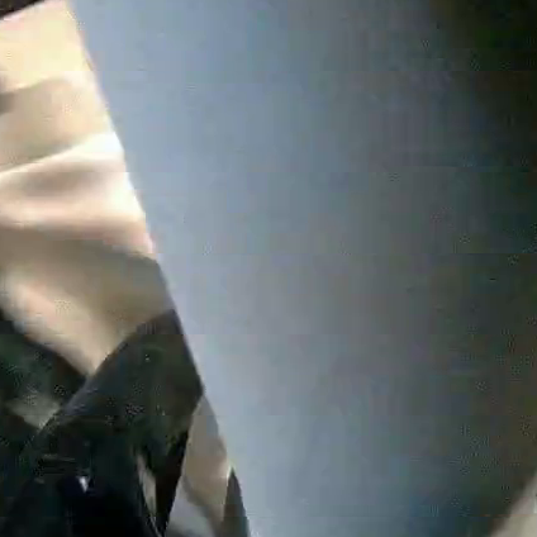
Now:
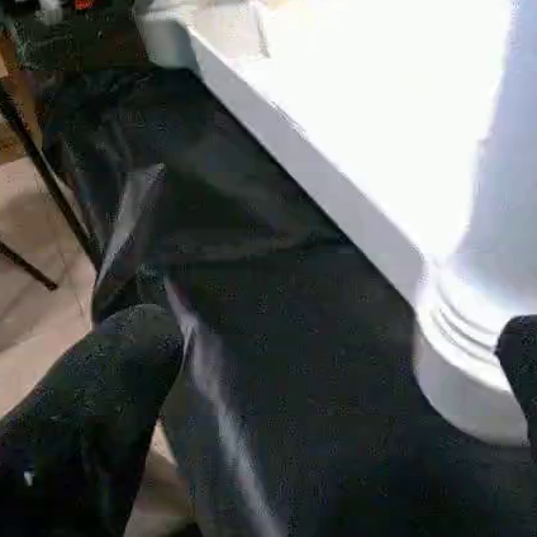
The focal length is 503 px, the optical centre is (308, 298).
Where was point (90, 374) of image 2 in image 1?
on the gripper
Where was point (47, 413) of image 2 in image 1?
on the gripper
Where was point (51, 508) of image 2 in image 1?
on the gripper
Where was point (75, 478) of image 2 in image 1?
on the gripper
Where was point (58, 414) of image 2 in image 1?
on the gripper
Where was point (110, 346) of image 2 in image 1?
on the gripper
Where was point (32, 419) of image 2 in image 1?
on the gripper
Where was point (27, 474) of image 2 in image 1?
on the gripper
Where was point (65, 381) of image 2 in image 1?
on the gripper
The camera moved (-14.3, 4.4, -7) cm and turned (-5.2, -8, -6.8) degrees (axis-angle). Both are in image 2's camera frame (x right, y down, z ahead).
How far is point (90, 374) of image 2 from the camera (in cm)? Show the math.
Match in image 1: it moves with the camera, so can't triangulate
Estimated depth ≈ 7.6 cm
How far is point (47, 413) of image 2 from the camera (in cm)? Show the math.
Match in image 1: it moves with the camera, so can't triangulate
Estimated depth ≈ 6.8 cm
